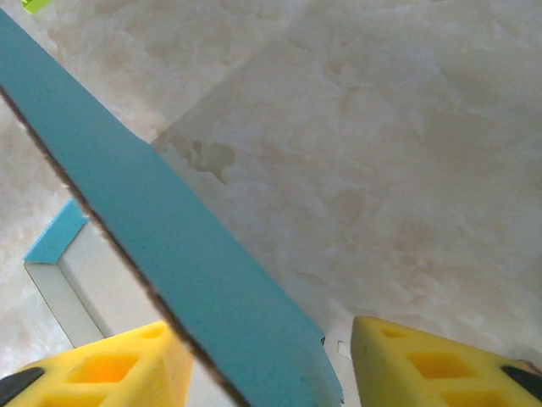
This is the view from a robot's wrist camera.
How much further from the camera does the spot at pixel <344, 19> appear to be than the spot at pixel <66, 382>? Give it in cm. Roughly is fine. 17 cm
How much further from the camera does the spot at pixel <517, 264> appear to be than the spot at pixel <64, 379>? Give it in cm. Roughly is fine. 12 cm
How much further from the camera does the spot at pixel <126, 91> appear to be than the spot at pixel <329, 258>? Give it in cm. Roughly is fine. 7 cm
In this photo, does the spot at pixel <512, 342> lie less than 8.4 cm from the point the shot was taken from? no
